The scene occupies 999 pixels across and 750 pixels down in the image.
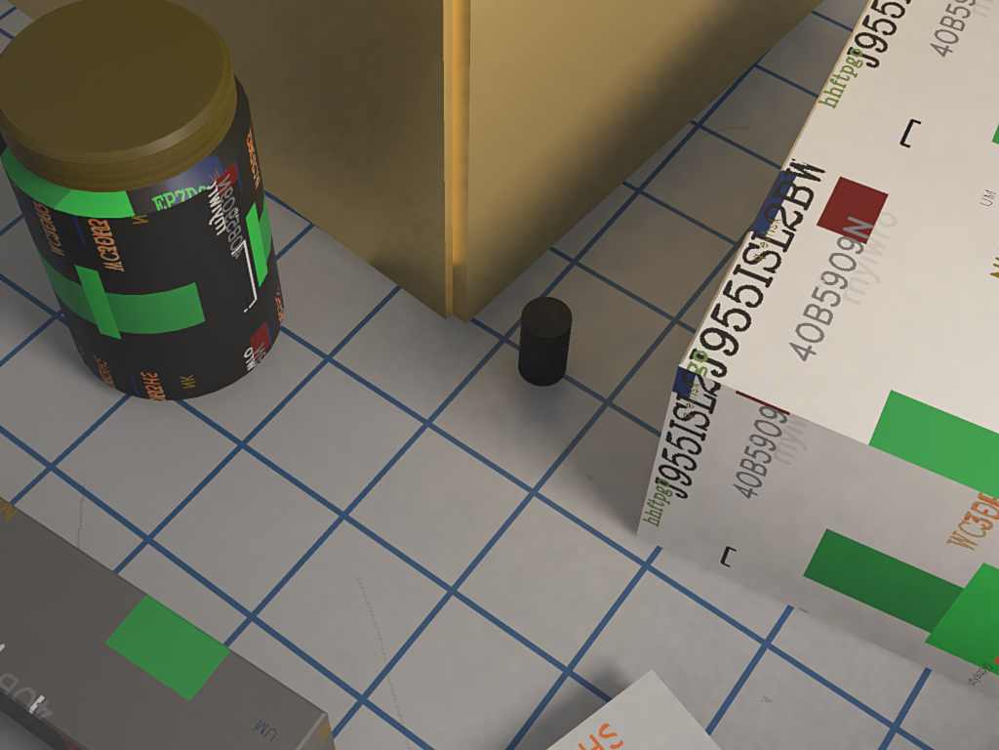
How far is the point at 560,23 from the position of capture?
15.28 inches

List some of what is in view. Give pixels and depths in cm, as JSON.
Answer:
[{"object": "jar", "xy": [142, 193], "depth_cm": 35.7}]

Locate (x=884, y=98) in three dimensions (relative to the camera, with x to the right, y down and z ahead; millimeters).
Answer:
(113, -81, 392)

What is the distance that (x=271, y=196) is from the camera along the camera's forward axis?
1.605ft

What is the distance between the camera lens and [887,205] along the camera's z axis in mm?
368

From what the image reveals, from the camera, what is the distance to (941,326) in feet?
1.134

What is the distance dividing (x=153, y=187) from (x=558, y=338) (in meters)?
0.135

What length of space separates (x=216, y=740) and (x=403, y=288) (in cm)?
18.1

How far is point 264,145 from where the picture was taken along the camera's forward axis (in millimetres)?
469

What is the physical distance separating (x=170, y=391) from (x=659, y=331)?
0.165 meters

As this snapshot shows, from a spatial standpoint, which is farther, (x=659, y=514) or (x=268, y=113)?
(x=268, y=113)

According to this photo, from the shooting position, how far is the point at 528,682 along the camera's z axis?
38.8cm

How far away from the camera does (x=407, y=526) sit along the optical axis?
41.5 centimetres

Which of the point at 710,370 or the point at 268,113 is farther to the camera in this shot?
the point at 268,113

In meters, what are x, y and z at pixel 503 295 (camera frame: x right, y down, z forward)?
(0.002, -0.028, 0.467)

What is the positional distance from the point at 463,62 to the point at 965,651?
21.6cm

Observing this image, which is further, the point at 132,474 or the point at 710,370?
the point at 132,474

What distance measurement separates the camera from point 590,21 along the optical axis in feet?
1.321
